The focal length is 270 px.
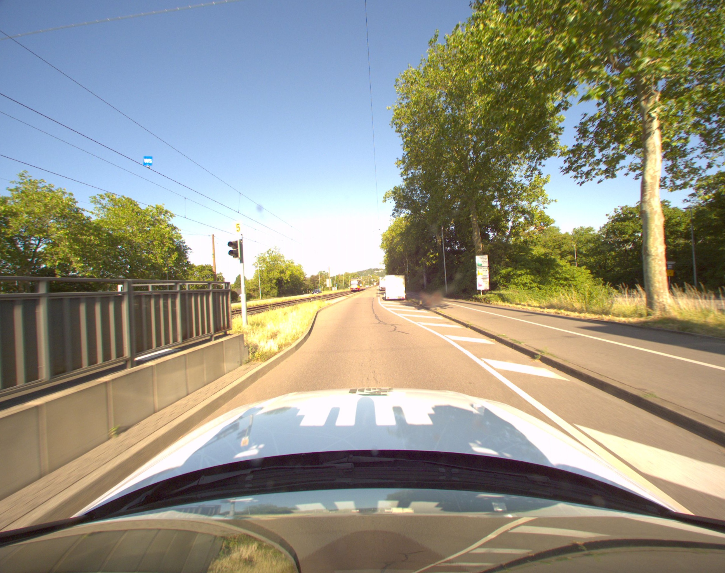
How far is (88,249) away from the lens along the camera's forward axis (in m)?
23.8

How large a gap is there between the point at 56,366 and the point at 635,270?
5175 centimetres

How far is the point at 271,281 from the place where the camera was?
242ft

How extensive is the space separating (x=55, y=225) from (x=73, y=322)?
29.9 meters

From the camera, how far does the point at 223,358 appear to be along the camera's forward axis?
174 inches

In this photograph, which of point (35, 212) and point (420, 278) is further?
point (420, 278)

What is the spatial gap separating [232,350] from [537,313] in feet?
35.0

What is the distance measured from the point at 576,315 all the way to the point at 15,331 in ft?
40.1

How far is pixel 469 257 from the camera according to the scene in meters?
22.1

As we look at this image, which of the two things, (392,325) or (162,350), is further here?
(392,325)

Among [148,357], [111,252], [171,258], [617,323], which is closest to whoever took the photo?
[148,357]

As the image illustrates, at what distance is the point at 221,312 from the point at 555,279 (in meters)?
19.1

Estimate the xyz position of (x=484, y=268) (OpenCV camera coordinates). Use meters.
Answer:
(7.79, -1.06, 18.03)

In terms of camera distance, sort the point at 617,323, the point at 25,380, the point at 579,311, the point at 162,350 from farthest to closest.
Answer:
1. the point at 579,311
2. the point at 617,323
3. the point at 162,350
4. the point at 25,380

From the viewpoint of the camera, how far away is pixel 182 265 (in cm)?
3727

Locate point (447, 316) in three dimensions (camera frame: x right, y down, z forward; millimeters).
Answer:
(3638, 1428, 12337)

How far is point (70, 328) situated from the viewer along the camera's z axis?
2.41 meters

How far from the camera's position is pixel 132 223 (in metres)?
30.9

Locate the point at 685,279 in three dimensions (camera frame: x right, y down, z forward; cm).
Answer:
(3414, -63, 2916)

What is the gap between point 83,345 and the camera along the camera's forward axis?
98.7 inches

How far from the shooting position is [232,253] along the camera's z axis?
846 cm

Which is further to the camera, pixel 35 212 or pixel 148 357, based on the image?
pixel 35 212

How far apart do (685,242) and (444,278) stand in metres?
30.2
